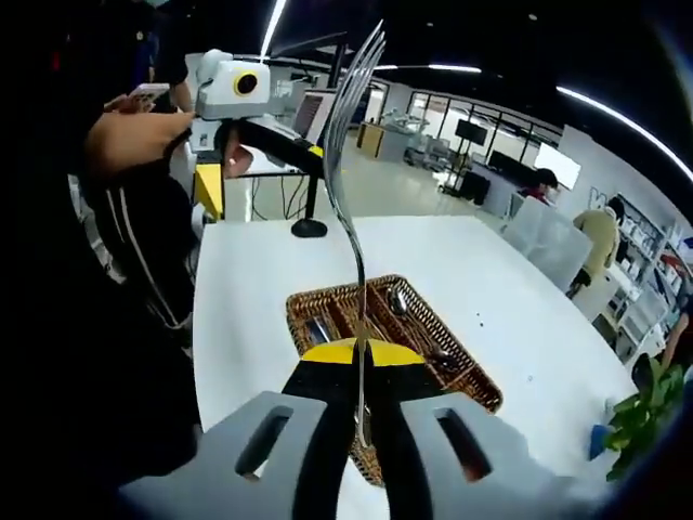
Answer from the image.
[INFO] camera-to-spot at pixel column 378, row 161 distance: 5.19 m
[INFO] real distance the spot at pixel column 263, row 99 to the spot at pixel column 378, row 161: 5.32 m
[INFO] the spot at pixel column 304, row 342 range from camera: 0.31 m
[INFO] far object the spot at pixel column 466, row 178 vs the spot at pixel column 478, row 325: the spot at pixel column 466, row 178
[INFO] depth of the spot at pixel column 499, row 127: 4.49 m
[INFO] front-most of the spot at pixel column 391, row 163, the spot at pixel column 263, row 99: the spot at pixel column 263, row 99
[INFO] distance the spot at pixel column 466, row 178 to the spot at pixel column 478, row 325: 4.53 m
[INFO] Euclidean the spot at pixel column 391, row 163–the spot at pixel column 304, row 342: 5.55 m
